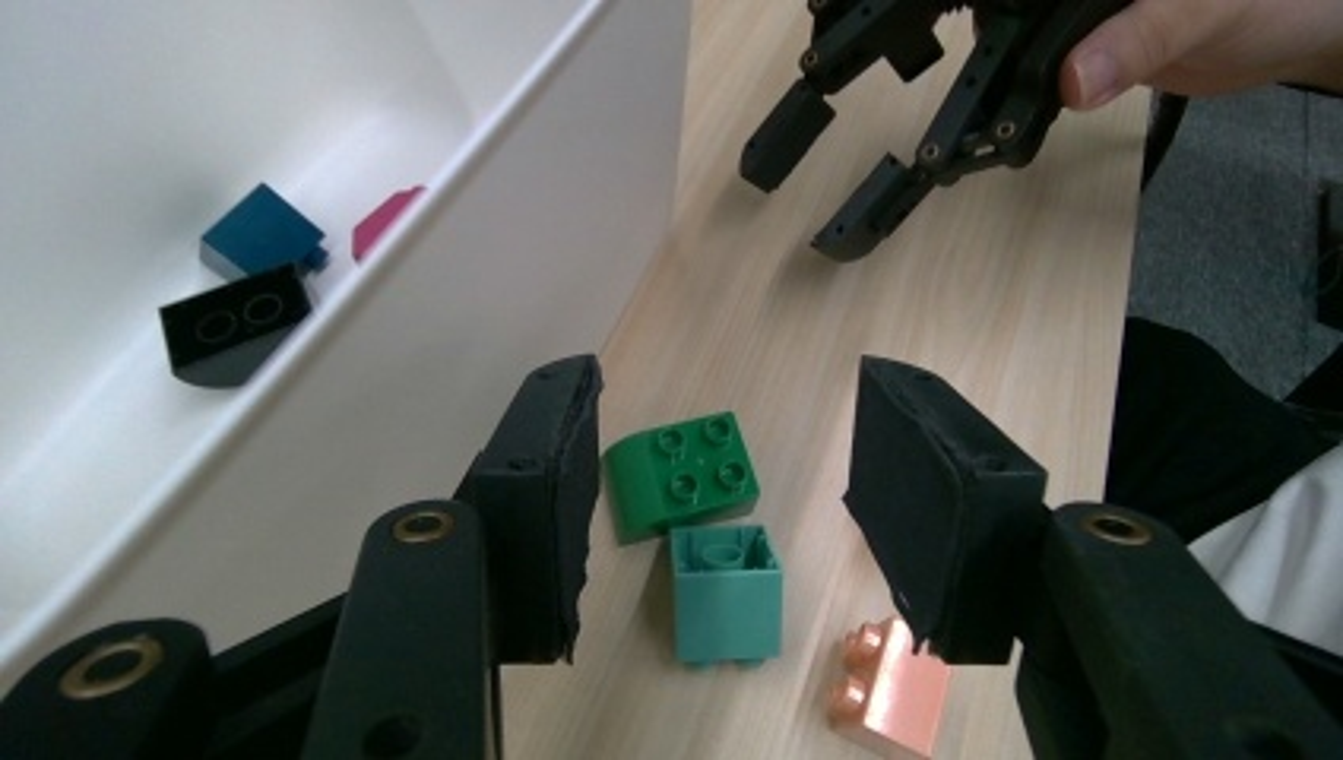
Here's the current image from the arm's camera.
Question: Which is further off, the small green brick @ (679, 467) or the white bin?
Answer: The small green brick is more distant.

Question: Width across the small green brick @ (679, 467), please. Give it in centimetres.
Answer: Something like 3.3 cm.

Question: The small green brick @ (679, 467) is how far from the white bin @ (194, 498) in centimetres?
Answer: Looks like 15.1 cm.

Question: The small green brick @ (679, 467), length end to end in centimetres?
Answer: 4.8 cm end to end.

